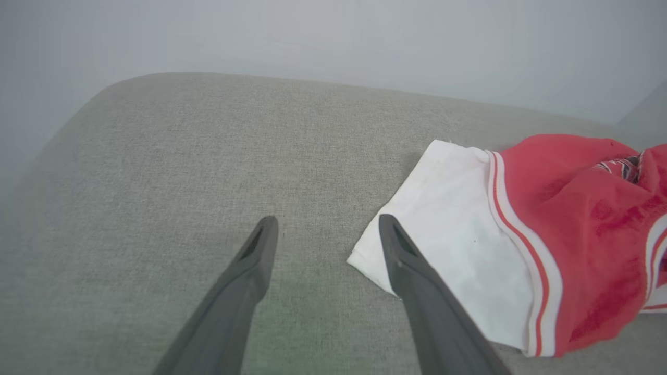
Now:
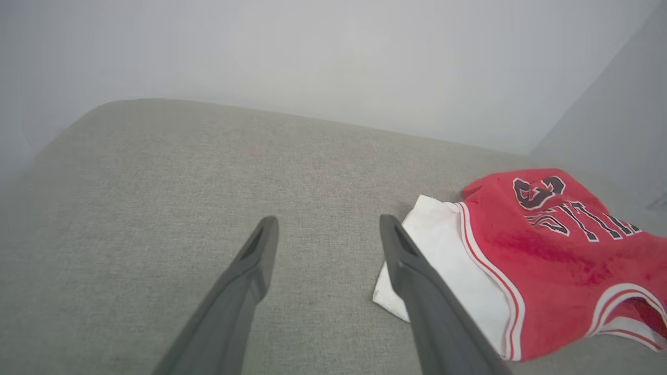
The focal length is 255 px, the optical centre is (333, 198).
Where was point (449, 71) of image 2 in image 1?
[538, 21]
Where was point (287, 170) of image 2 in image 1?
[345, 167]
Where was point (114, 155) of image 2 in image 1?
[123, 153]
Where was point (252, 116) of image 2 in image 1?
[291, 91]
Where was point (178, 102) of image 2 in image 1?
[199, 76]
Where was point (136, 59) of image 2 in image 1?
[149, 24]
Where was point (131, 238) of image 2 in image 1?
[145, 281]
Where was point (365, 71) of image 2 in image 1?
[427, 24]
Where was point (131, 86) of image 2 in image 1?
[146, 59]
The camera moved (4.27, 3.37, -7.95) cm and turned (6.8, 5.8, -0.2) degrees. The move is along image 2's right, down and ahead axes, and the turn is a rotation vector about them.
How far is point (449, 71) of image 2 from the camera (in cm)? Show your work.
Same point in image 1: (538, 21)
Lens distortion: too large to triangulate
Depth by eye ≈ 52.8 cm
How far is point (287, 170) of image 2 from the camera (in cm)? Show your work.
Same point in image 1: (345, 167)
Lens distortion: small
With the camera's turn undone = (345, 167) rotated by (-6.8, -5.8, 0.2) degrees = (319, 197)
Disparity in x = 319 − 287 = 32 px
Pixels from centre = 319 − 333 = -14 px
Depth = (focal length × move right − pixels from centre × move ahead) / disparity = (255 × 4.27 − (-14) × (-7.95)) / 32 = (1088.85 − 111.3) / 32 = 977.55 / 32 = 30.5 cm
